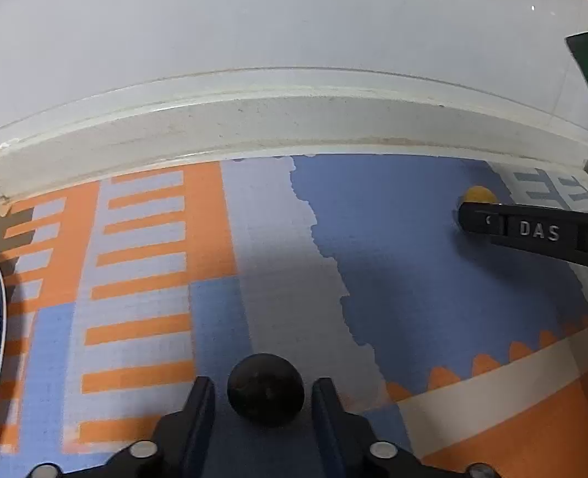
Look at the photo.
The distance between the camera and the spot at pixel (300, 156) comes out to 24.7 centimetres.
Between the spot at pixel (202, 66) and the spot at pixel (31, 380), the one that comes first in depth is the spot at pixel (31, 380).
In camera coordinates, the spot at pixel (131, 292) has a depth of 15.3 centimetres.
